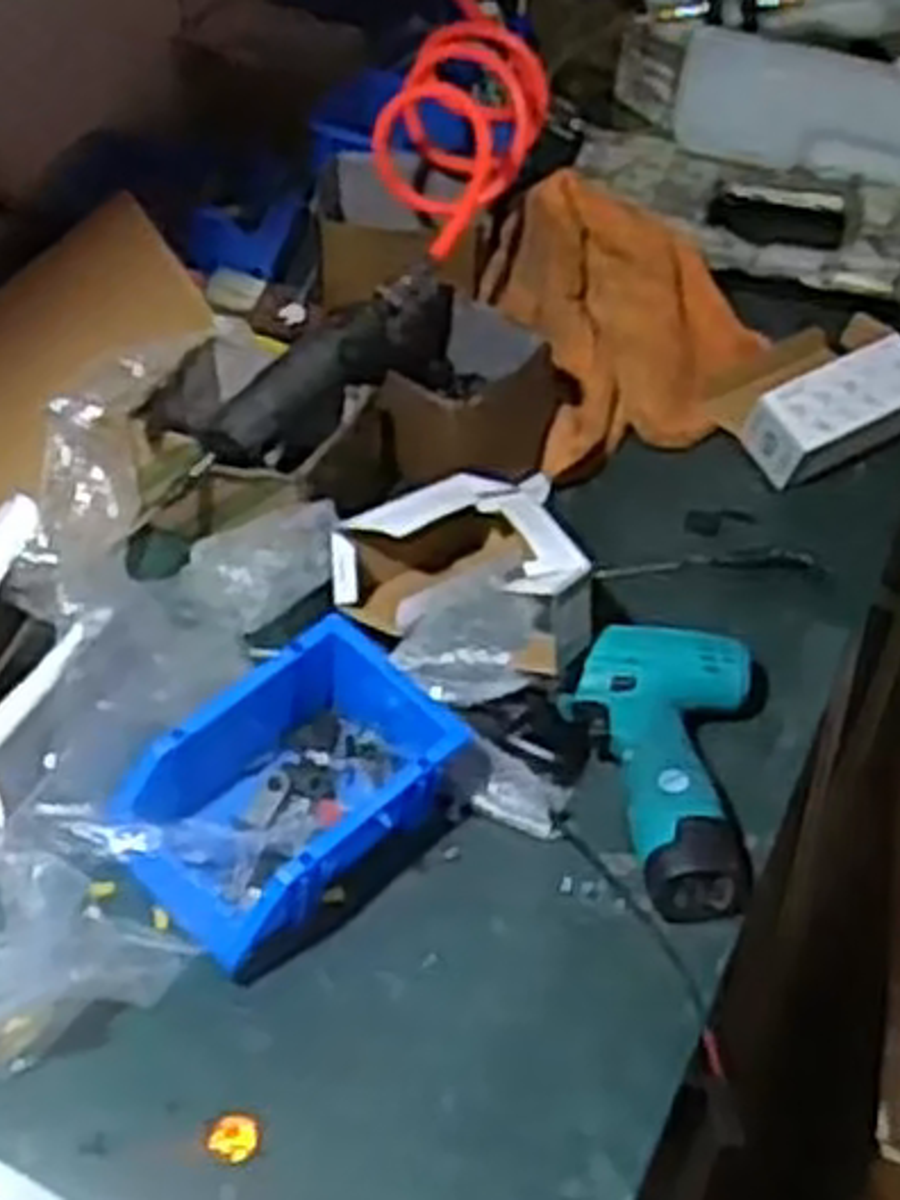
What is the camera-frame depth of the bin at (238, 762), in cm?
93.1
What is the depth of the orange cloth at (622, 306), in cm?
123.9
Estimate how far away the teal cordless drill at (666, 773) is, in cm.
96.9
